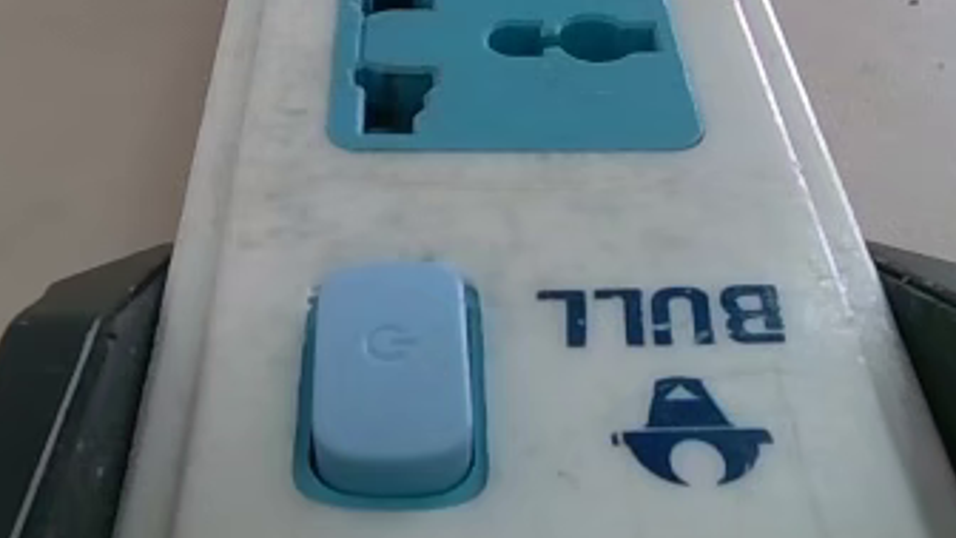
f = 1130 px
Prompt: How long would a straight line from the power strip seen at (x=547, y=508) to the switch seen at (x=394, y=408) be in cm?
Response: Measured in 3D, the distance from the power strip seen at (x=547, y=508) to the switch seen at (x=394, y=408) is 1.2 centimeters.

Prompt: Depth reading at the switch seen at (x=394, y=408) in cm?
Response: The distance between the camera and the switch seen at (x=394, y=408) comes out to 7.4 centimeters.

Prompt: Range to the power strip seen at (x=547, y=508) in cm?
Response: The picture puts the power strip seen at (x=547, y=508) at a depth of 7.2 centimeters.

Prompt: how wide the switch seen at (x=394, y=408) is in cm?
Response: From the image, the width of the switch seen at (x=394, y=408) is estimated at 1.1 centimeters.

